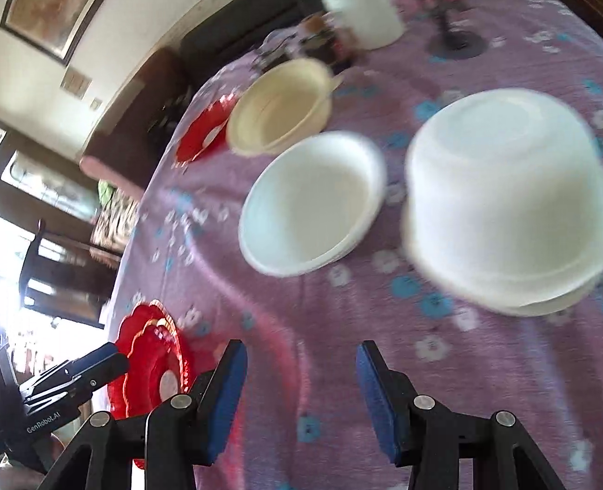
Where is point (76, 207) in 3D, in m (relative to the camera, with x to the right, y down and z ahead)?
(-2.633, -0.520, 2.563)

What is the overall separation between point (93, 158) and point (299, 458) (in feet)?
4.969

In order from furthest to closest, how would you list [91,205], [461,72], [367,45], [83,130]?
1. [91,205]
2. [83,130]
3. [367,45]
4. [461,72]

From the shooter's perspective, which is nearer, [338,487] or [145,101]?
[338,487]

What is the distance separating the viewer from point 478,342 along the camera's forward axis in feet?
0.482

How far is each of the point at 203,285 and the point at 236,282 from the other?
6.0cm

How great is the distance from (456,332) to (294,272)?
0.384 ft

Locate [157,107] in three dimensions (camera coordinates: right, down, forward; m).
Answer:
(-0.822, -0.816, 1.358)

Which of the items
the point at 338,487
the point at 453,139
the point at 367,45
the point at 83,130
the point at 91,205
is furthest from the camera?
the point at 91,205

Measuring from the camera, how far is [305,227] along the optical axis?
10.25 inches

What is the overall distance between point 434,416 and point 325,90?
0.948ft

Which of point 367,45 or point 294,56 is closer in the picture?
point 367,45

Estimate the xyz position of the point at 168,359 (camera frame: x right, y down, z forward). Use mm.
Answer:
(-167, 139, 306)

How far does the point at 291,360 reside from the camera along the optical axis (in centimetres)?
21.6

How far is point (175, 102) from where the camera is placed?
1.371 m

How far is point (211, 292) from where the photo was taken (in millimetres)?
308

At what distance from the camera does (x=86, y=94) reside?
1.741m

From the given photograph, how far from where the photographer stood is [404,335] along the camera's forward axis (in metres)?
0.178

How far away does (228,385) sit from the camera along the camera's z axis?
0.085 meters

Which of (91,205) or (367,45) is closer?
(367,45)

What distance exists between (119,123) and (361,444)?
64.94 inches

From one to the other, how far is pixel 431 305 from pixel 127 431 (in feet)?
0.600

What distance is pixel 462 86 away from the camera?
0.733 ft
